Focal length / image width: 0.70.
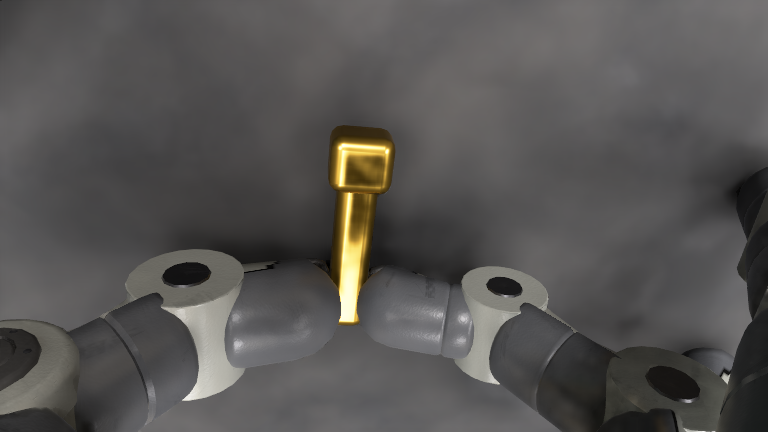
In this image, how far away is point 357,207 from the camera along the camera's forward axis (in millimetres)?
130

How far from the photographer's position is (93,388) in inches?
3.82

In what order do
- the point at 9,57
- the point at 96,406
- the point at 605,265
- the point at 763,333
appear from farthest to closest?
1. the point at 605,265
2. the point at 9,57
3. the point at 96,406
4. the point at 763,333

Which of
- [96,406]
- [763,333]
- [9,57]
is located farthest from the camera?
[9,57]

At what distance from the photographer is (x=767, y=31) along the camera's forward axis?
0.13 m

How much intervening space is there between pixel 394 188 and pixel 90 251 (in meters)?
0.08

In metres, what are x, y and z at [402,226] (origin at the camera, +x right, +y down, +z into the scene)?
(0.005, 0.003, 0.147)

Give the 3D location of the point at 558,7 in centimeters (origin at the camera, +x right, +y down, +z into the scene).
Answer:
(4.0, -4.8, 12.5)

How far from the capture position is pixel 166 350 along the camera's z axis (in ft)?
0.36

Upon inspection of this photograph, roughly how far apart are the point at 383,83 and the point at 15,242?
10.5cm

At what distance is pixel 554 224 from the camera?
150 mm

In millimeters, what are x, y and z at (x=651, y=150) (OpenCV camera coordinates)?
(71, -17, 142)

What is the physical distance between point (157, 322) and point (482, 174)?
8.5 cm

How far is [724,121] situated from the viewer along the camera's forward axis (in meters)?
0.14

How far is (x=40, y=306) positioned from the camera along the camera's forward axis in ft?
0.49

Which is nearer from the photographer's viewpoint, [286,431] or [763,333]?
[763,333]

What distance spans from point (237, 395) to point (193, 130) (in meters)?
0.09

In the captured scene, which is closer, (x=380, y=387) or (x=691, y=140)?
(x=691, y=140)

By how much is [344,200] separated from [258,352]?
0.132ft

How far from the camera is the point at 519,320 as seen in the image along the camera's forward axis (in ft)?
0.40

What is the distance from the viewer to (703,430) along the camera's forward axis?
93 mm

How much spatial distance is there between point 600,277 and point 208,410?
0.418 feet

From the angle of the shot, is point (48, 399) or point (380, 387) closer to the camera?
point (48, 399)
